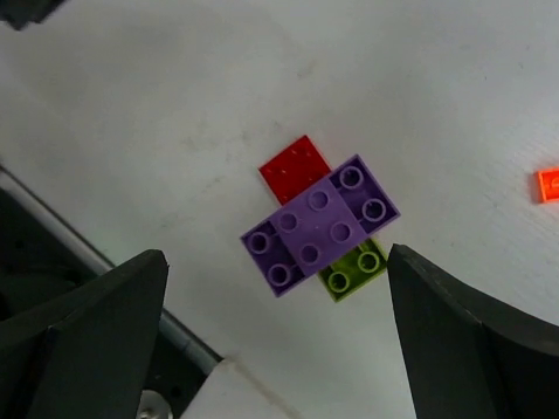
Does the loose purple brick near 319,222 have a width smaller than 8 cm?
yep
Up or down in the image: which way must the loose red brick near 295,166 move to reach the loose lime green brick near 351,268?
down
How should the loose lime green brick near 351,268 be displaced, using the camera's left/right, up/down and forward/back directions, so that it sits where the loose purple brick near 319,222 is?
left by 1.5 cm, up by 2.1 cm and back by 1.4 cm
